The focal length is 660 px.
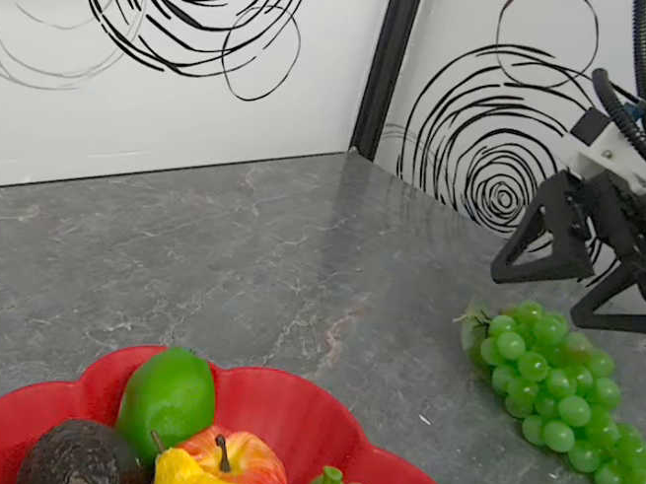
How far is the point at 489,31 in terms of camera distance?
86.7cm

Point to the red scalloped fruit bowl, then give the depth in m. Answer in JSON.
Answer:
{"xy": [277, 393], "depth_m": 0.407}

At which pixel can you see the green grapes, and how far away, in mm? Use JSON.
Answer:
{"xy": [566, 413], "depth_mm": 498}

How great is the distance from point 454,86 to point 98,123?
477mm

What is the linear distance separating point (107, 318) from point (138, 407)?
16.2cm

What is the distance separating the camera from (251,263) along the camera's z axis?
0.62 m

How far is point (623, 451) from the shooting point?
1.615ft

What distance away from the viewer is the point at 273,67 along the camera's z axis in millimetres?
836

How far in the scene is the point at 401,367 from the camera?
1.798ft

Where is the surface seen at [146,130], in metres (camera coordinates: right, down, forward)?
(-0.208, -0.121, 0.738)

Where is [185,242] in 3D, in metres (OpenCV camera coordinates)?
(-0.132, -0.001, 0.614)

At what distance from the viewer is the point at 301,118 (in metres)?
0.91

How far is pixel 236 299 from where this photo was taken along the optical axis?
560mm

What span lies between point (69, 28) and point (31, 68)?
5.6 cm

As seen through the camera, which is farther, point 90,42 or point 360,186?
point 360,186

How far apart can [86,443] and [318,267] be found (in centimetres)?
37.5

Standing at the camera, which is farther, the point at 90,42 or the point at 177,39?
the point at 177,39

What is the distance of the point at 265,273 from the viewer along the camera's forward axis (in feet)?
1.99
